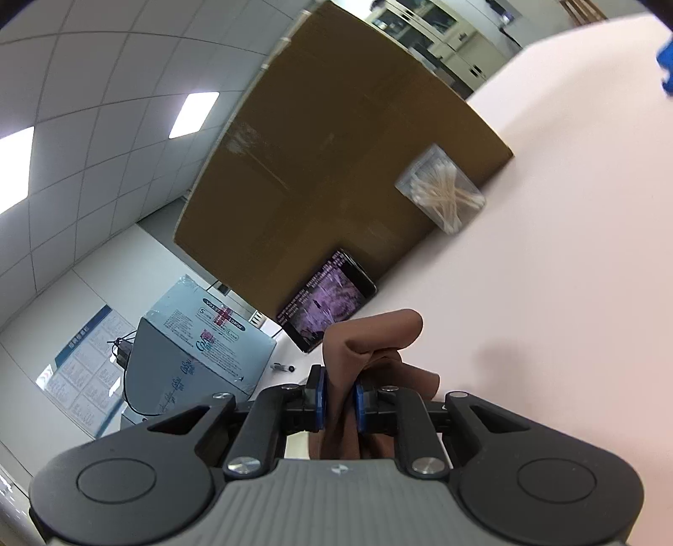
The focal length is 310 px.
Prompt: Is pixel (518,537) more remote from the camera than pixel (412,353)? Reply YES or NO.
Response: NO

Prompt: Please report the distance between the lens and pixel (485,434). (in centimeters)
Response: 6.4

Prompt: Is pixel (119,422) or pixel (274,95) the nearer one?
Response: pixel (274,95)

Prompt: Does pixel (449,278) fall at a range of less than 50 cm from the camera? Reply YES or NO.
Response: YES

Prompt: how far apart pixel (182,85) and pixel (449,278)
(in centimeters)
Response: 324.1

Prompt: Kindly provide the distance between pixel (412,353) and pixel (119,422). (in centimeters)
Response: 284.8

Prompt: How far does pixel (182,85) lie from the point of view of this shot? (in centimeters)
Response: 223.9

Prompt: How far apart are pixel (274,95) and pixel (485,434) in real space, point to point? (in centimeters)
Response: 37.8

